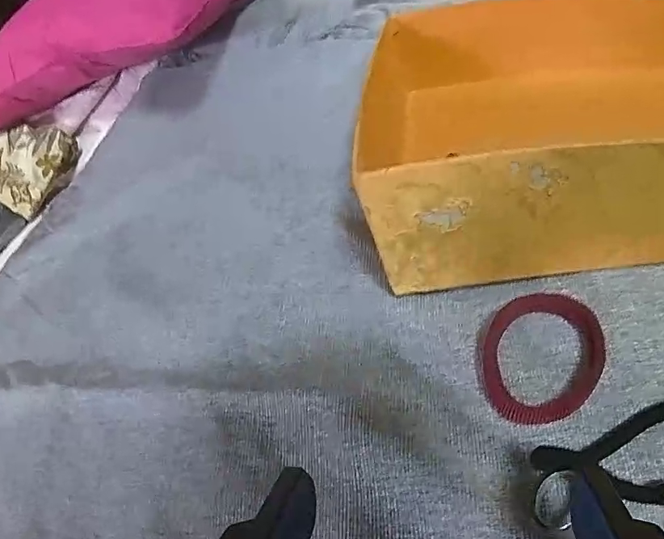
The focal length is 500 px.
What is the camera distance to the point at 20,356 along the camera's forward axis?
0.919 ft

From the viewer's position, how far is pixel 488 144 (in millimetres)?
264

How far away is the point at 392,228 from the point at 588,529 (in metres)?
0.122

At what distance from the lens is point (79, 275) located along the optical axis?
31.4 centimetres

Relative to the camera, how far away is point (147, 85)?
1.658 ft

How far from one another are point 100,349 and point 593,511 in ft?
0.807

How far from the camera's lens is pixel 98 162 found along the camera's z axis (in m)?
0.464

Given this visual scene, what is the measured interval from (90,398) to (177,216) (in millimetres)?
135

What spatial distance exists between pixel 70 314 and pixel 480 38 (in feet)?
1.043

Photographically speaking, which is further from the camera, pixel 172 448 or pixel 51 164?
pixel 51 164

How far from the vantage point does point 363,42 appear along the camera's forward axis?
0.458 metres

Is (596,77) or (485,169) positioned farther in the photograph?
(596,77)

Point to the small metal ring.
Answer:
(553,502)

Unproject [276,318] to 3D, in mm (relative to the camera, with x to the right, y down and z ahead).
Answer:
(-25, 21, 220)

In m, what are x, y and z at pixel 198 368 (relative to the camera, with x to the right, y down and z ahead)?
(-0.061, 0.042, 0.214)

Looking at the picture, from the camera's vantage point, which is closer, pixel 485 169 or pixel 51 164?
pixel 485 169

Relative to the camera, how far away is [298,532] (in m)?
0.098

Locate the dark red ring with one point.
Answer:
(541,356)

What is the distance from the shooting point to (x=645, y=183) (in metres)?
0.147

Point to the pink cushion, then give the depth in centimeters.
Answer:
(117, 13), 37.9 centimeters
